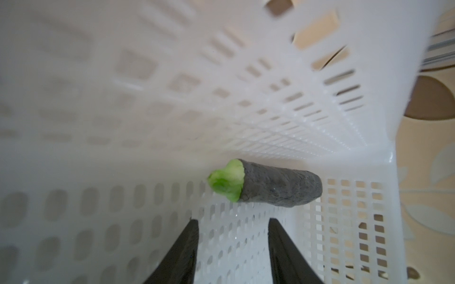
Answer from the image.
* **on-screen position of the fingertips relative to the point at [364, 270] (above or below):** Above.
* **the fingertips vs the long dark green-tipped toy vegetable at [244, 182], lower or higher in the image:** Lower.
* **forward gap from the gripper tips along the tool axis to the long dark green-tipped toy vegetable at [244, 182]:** 1.9 centimeters.
